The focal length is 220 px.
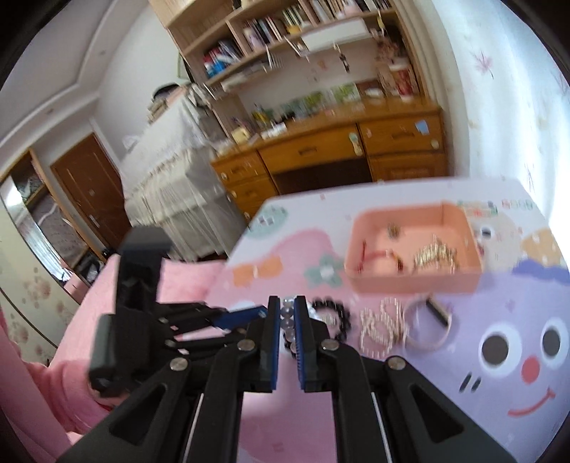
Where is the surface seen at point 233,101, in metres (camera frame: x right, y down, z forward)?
(-0.355, -0.982, 1.225)

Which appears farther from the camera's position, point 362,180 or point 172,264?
point 362,180

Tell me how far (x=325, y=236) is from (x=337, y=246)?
4.0 centimetres

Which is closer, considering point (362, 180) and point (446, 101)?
point (446, 101)

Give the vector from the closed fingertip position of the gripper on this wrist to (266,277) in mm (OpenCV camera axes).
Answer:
(-36, 20, 251)

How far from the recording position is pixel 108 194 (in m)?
2.359

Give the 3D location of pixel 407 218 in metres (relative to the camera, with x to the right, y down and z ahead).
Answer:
(0.190, -0.041, 0.301)

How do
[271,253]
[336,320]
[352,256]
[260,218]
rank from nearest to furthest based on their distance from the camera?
[336,320] < [352,256] < [271,253] < [260,218]

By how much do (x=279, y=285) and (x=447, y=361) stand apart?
274mm

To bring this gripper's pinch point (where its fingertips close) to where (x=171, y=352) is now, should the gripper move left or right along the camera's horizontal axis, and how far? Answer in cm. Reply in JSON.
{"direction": "left", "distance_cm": 8.5}

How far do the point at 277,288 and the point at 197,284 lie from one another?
43.2 centimetres

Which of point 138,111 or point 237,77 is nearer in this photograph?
point 237,77

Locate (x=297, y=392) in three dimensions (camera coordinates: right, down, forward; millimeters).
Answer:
(14, 171, 213)

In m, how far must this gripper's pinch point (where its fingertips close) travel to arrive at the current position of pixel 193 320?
0.109

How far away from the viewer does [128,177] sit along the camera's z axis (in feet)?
5.630

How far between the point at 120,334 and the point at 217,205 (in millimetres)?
1316

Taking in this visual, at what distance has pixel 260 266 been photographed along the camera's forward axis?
1.340ft

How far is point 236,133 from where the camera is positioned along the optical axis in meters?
1.092

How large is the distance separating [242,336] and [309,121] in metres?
0.991

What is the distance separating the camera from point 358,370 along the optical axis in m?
0.061

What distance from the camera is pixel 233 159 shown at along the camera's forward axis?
3.481 feet

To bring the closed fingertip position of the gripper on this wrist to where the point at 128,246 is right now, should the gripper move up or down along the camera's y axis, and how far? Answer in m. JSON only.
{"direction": "up", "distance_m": 0.036}

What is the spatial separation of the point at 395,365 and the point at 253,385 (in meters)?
0.050

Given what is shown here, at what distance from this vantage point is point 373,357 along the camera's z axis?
0.681 ft

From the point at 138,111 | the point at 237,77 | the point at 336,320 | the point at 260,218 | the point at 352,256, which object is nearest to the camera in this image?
the point at 336,320

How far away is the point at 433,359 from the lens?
0.171m

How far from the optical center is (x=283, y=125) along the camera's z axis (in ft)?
3.069
